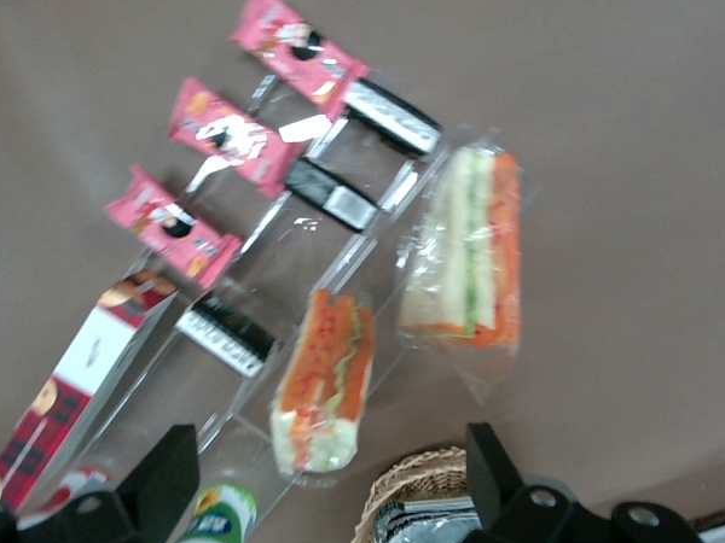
Estimate the true distance between pixel (x=560, y=422) and pixel (x=593, y=62). Don't use digits.
Answer:
Forty centimetres.
Could you check if pixel (x=160, y=398) is closer to the camera than 30 centimetres?
Answer:
No.
Between pixel (x=464, y=177) and pixel (x=593, y=62), how much farther out is the latter? Don't use digits.
Answer:
Sixteen centimetres.
